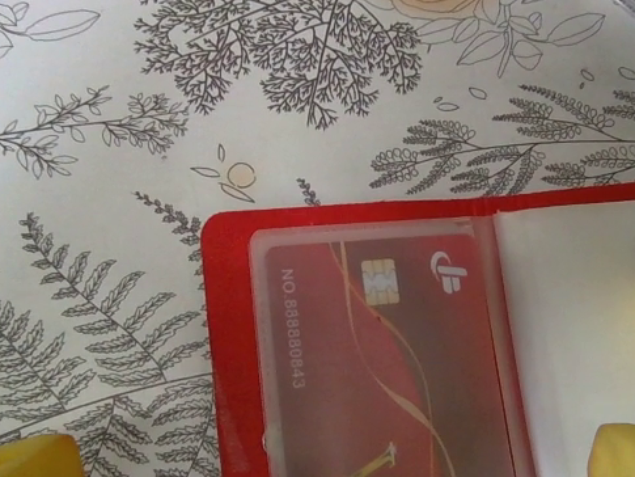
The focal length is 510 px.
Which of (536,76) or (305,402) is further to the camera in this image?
(536,76)

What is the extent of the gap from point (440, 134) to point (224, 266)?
7.1 centimetres

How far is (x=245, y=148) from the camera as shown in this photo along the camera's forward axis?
0.464 feet

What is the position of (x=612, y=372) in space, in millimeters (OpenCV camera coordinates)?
(77, 35, 129)

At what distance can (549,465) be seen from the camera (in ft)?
0.405

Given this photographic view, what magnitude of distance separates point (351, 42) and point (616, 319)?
0.106m

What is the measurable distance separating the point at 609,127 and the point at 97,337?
15.3cm

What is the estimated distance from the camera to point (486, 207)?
0.139 meters

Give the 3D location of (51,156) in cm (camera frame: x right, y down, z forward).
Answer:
(-7.1, -2.2, 13.8)

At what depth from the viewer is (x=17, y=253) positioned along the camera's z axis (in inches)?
5.16

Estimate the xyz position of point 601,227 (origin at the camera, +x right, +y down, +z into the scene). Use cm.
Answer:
(7.9, -0.3, 14.0)

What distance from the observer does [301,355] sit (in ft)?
0.414

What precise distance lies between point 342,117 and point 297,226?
1.36 inches

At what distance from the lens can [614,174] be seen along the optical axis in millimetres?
145

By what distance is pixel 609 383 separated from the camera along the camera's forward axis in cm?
12.8

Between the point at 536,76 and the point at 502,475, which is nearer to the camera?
the point at 502,475

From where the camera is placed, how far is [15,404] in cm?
12.2

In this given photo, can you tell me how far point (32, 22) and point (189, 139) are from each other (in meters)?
0.057

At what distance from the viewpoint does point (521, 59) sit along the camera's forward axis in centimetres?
15.3

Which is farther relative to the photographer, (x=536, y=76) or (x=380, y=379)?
(x=536, y=76)

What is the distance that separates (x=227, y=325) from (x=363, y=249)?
40mm
